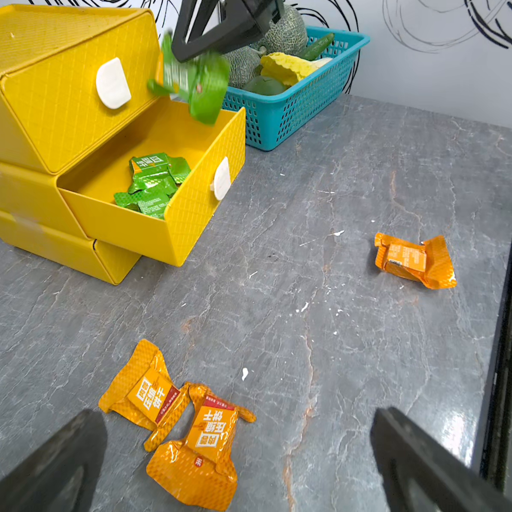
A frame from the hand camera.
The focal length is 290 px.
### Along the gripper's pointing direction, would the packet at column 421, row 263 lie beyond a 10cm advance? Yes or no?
yes

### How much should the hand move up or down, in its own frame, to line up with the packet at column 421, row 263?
0.071m down

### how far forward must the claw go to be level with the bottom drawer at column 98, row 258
about 0.221m

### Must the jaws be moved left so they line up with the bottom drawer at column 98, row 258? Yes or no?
yes

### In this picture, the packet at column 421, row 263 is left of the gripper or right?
right

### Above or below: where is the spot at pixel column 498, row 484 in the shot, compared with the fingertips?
below

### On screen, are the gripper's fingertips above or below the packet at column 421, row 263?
below

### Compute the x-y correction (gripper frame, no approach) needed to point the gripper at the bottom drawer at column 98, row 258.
0.153m to the left, 0.057m down

